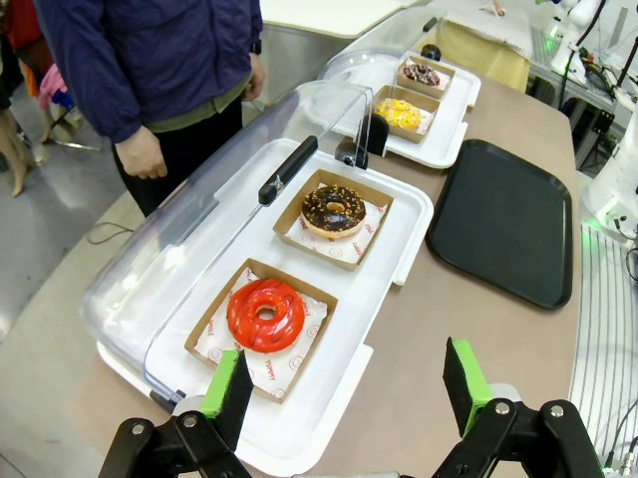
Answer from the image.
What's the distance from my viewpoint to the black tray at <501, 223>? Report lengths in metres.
Looks like 0.574m.
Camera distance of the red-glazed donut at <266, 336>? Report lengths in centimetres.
I'd say 39.7cm.
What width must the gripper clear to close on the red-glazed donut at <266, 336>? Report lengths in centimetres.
My estimate is 9.1cm.
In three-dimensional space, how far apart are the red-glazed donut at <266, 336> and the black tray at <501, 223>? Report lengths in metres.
About 0.439m.
